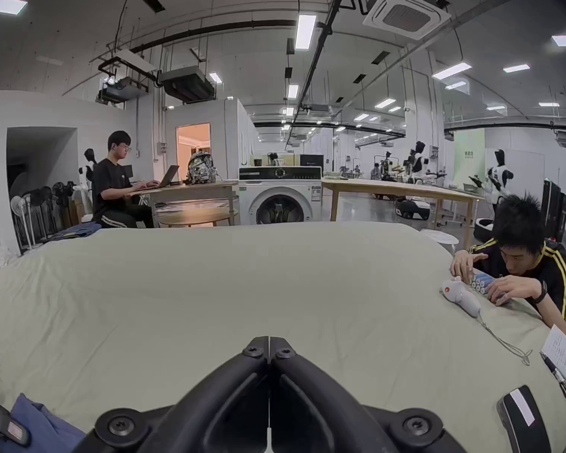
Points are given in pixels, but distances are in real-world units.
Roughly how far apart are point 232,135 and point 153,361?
6.551m

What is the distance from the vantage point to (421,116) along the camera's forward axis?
5.044 m

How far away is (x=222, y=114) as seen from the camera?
5.722 meters

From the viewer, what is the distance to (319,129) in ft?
25.573

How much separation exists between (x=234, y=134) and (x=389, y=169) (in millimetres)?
4806

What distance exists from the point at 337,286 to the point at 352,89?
9.751 metres

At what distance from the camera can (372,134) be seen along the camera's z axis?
24.623 feet

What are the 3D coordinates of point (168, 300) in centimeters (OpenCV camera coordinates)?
(-25.1, 16.0, 40.4)

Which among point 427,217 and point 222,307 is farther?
point 427,217

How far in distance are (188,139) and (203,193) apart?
593.3 centimetres

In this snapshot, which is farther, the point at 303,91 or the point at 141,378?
the point at 303,91

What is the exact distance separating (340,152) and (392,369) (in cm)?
847.1

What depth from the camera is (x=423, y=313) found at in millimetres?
357

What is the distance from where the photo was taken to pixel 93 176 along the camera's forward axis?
4.312 feet

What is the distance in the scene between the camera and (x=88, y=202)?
138.31 inches

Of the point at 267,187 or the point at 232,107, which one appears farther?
the point at 232,107

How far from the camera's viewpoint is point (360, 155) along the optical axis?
7693mm

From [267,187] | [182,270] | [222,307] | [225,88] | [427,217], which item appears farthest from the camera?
[225,88]

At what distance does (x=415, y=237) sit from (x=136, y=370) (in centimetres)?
105.7

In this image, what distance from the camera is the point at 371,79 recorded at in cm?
704.8

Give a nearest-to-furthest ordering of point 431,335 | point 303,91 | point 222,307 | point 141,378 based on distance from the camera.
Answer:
point 141,378 → point 431,335 → point 222,307 → point 303,91

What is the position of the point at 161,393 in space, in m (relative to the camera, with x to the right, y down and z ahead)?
(-0.160, 0.220, 0.193)

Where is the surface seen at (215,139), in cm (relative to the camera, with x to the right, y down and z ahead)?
(-197.8, -266.6, 590.1)
